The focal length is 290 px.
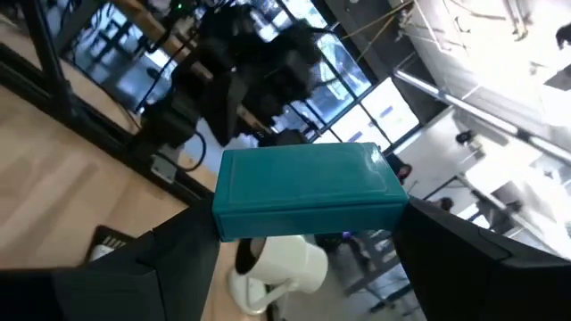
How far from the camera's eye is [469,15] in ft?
10.75

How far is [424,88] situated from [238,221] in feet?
13.79

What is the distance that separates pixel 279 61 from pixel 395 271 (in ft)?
11.51

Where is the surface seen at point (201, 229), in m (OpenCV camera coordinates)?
(-0.023, 0.020, 0.082)

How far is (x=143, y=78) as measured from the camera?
2668 mm

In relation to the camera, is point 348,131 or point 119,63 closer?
point 119,63

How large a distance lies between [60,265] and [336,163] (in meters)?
0.40

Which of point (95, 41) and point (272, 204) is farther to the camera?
point (95, 41)

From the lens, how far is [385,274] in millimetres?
3236

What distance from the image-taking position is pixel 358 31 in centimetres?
413.3

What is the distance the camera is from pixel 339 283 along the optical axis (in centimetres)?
310.5

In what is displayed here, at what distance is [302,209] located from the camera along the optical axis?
9.3cm

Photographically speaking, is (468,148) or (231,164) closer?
(231,164)

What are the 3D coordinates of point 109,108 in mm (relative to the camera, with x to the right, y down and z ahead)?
(-377, -107, 624)

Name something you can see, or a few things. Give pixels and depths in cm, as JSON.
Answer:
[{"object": "teal block", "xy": [307, 191], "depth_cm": 9.6}]

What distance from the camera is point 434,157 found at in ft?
16.80

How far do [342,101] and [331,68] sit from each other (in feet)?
1.82

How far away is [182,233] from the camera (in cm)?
7.4
